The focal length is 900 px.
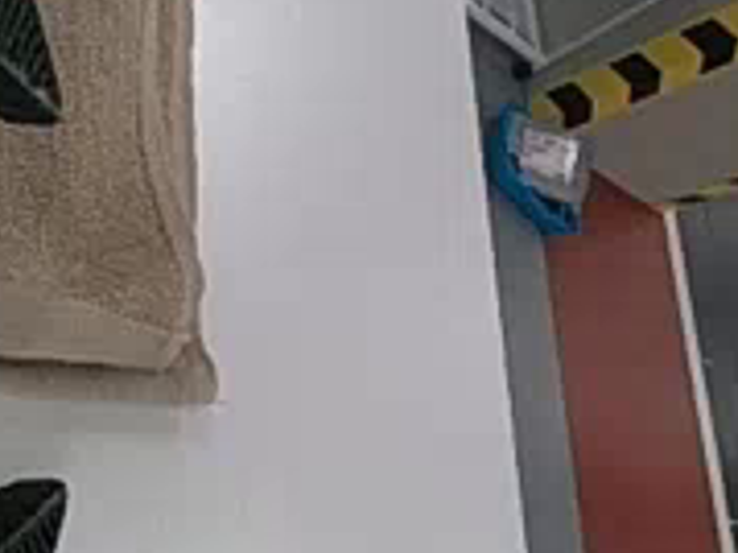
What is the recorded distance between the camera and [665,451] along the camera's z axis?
248.8 cm

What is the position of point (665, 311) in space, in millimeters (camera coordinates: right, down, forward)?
(932, 111, 2776)

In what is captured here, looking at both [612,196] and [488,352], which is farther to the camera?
[612,196]

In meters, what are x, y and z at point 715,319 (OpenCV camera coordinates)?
(1.230, 0.154, 3.133)

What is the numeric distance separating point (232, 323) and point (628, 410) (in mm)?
2229

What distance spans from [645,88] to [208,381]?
2123mm

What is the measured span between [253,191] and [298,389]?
7.3cm

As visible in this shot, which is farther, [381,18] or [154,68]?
[381,18]

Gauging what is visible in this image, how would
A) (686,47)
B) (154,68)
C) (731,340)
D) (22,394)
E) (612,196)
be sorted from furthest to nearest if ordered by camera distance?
(731,340), (612,196), (686,47), (154,68), (22,394)

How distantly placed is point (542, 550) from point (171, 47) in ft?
5.76

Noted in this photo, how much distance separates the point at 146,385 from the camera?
26.4cm

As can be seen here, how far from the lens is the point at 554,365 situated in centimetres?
212.6

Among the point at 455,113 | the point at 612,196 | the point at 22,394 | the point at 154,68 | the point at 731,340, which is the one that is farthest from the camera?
the point at 731,340

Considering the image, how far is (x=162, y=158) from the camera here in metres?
0.28

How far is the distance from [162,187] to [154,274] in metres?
0.03

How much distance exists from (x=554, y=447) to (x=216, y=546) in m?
1.84

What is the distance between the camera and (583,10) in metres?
2.30

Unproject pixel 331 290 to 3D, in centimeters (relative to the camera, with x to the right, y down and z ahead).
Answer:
(-1.4, 0.6, 33.9)

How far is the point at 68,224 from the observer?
253mm

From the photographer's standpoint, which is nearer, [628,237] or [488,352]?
[488,352]

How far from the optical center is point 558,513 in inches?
76.94

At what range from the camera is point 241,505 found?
27.8 centimetres

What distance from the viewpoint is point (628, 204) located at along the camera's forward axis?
9.093ft
